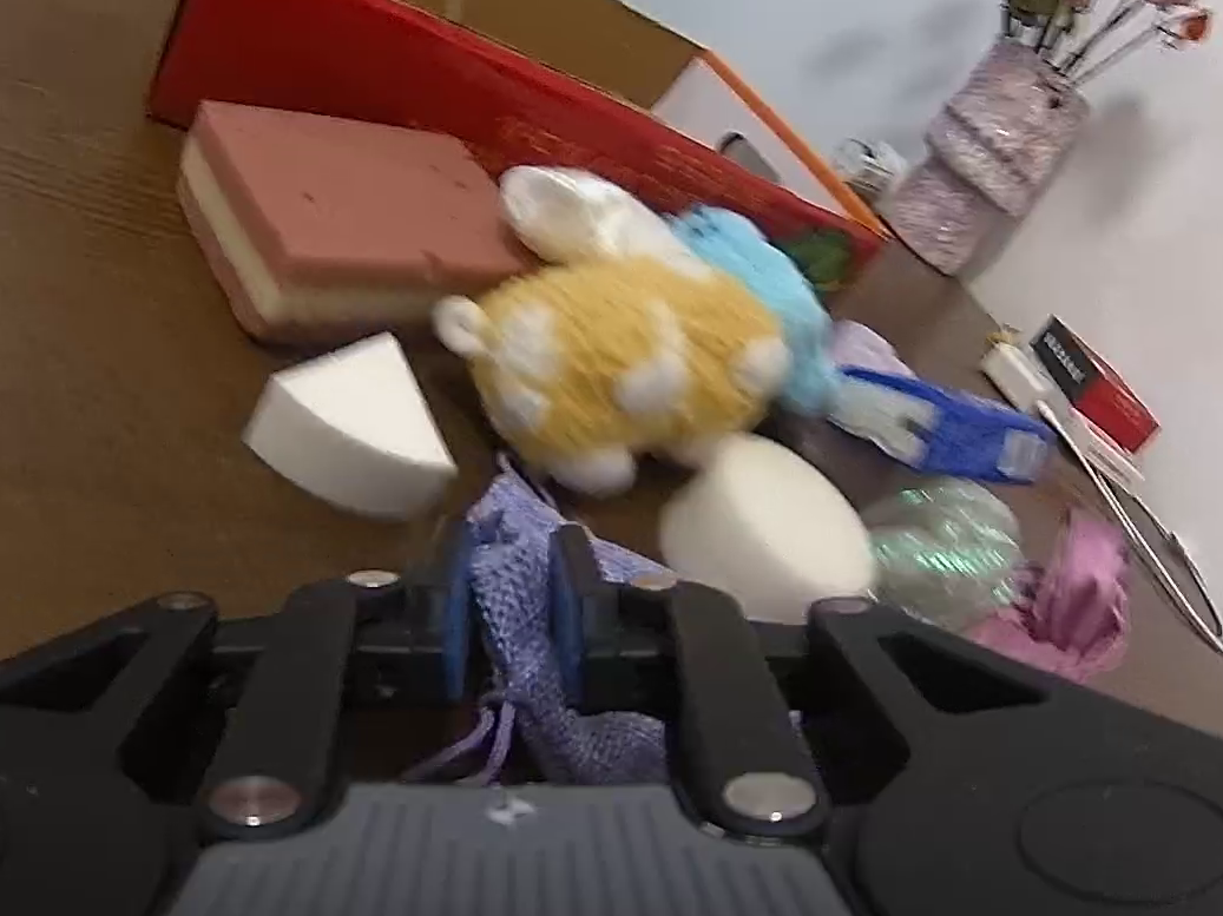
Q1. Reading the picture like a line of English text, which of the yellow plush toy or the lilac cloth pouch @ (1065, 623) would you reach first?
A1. The yellow plush toy.

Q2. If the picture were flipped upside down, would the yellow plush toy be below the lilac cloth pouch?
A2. Yes.

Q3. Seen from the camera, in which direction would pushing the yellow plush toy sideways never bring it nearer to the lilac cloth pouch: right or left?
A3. Left.

